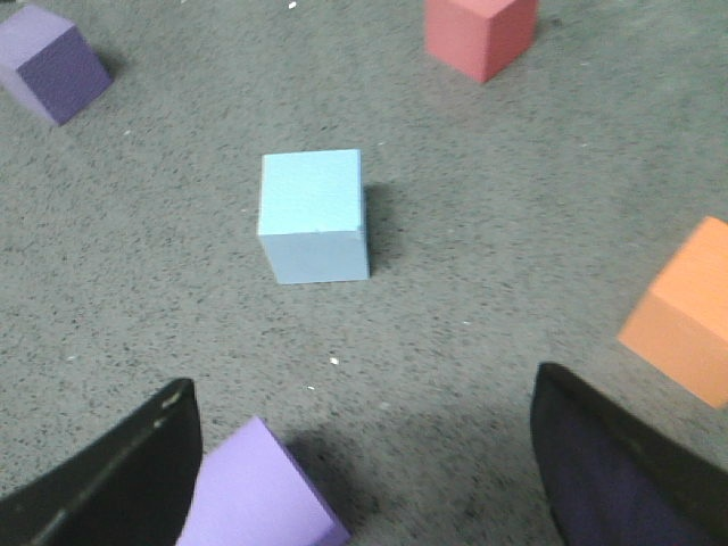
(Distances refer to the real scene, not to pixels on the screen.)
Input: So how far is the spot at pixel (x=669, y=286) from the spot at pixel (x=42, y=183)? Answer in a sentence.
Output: It comes to 431 mm.
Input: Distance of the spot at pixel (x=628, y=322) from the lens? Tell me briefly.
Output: Roughly 308 mm from the viewpoint.
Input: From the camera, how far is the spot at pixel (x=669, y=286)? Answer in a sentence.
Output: It's about 276 mm away.
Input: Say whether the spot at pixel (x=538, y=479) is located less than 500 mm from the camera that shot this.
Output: Yep.
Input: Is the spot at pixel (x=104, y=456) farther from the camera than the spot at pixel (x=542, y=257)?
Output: Nope.
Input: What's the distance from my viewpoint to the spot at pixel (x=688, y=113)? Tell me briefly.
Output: Somewhere near 411 mm.
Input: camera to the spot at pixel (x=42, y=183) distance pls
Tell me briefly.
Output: Roughly 434 mm from the viewpoint.
